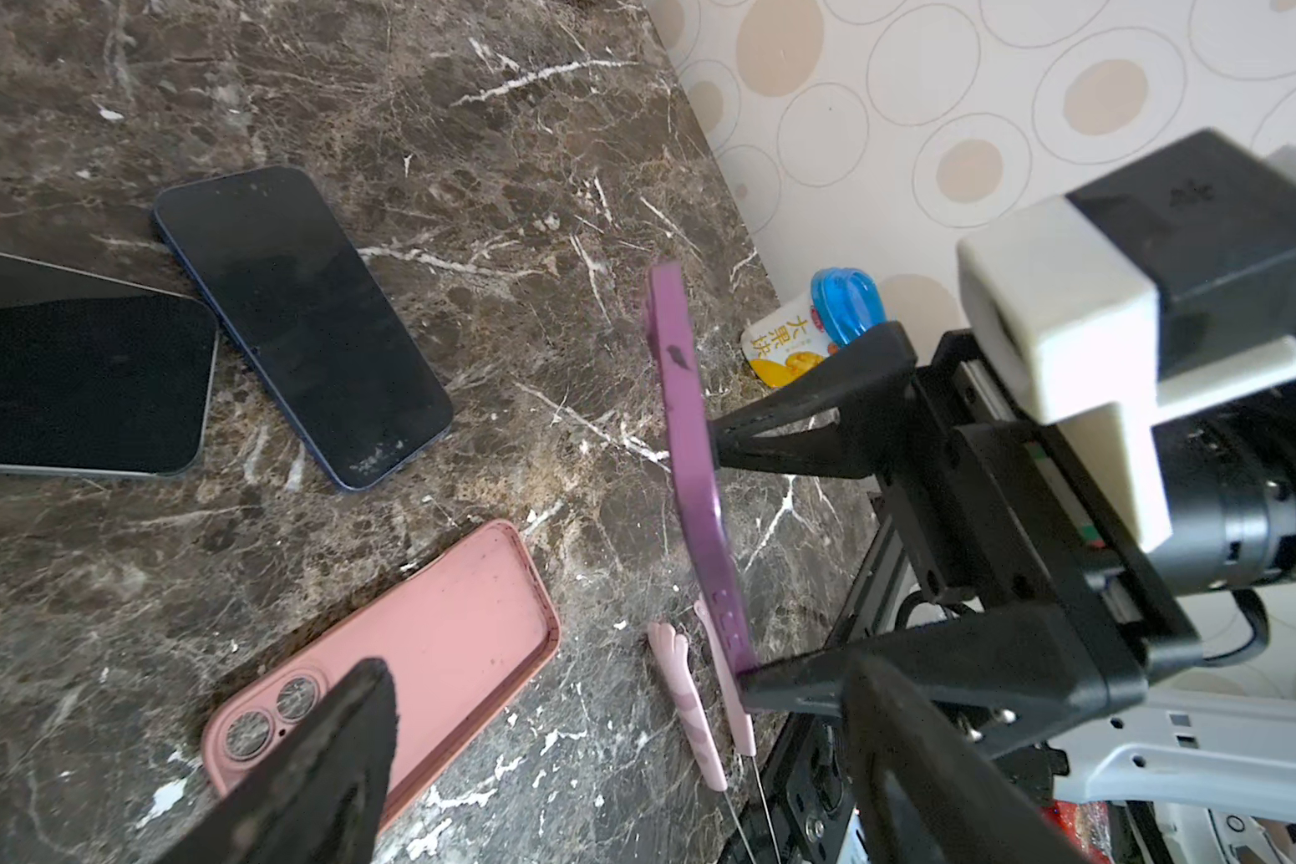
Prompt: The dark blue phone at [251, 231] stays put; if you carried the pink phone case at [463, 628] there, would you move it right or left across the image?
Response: left

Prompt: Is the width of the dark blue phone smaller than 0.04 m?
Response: No.

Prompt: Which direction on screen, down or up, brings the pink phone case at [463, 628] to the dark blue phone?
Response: up

